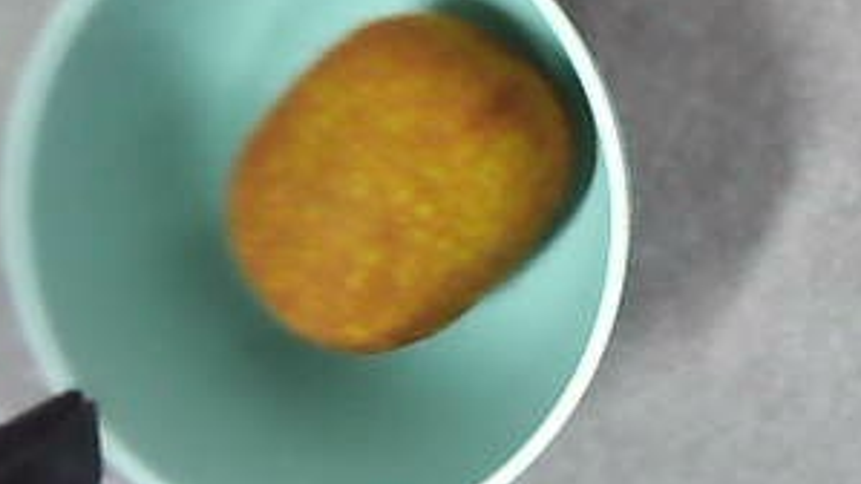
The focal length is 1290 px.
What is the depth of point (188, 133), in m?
0.272
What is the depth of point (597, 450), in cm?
27.5
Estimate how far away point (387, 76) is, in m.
0.239
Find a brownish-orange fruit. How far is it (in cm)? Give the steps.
Position in the image: (410, 171)
Edges: (272, 309), (522, 59)
Apparent span = √((522 − 272)² + (309 − 59)²) = 354 px
Real span ≈ 6.8 cm
Distance from the camera = focal length × real span ÷ apparent span = 1290 × 6.8 ÷ 354 = 24.8 cm
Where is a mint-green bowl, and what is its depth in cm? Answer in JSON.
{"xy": [286, 445], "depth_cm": 25.2}
